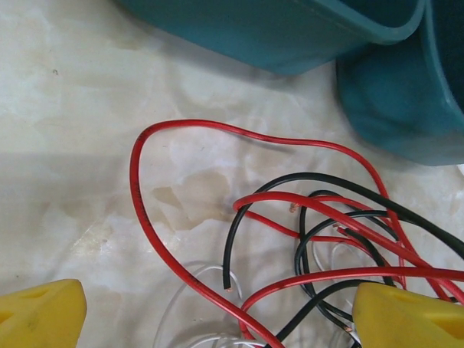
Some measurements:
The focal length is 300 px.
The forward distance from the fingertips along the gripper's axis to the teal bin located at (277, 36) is 7.5 cm.
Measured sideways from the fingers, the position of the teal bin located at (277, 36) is 2.5 cm right.
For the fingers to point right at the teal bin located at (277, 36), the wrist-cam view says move up.
